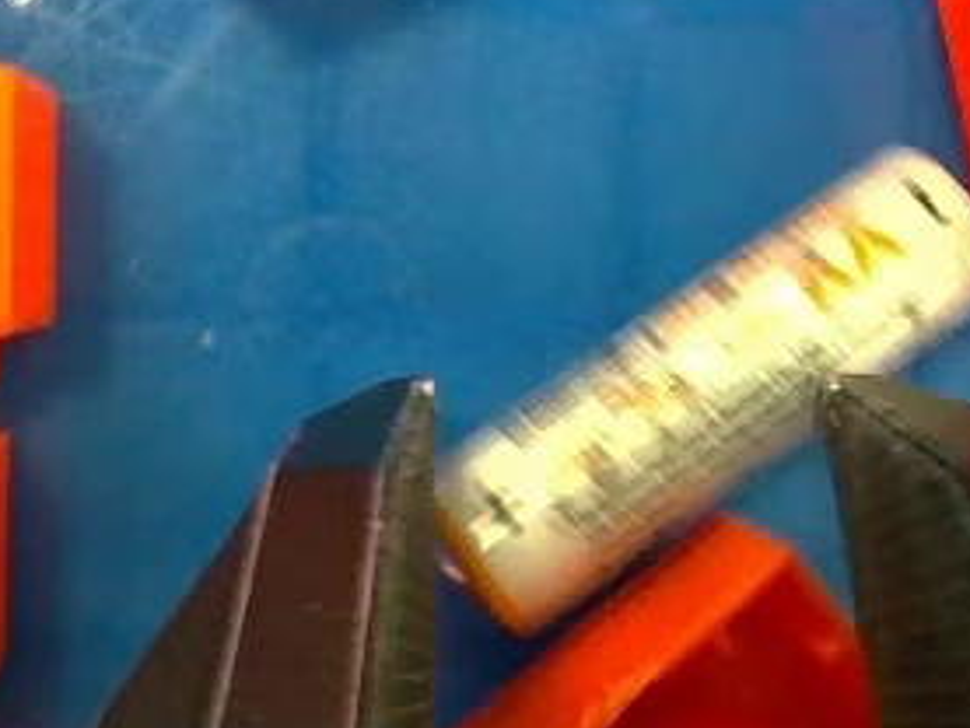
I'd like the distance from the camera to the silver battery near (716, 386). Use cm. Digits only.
11.3
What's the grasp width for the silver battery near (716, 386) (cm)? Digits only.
1.6
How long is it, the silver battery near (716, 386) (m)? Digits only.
0.053
